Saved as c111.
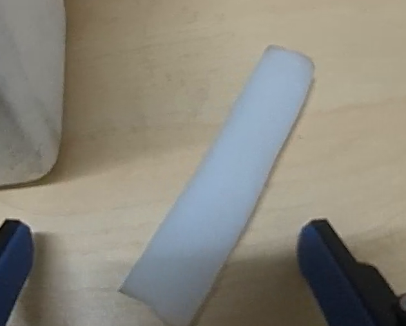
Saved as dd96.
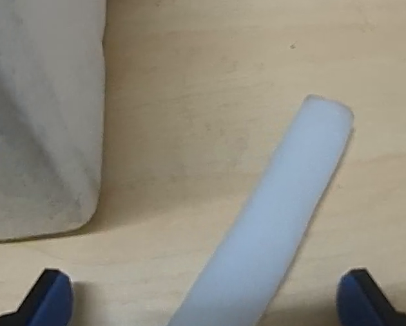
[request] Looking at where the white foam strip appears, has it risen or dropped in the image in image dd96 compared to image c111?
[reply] Dropped
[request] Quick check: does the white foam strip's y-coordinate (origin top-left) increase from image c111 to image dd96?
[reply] Yes
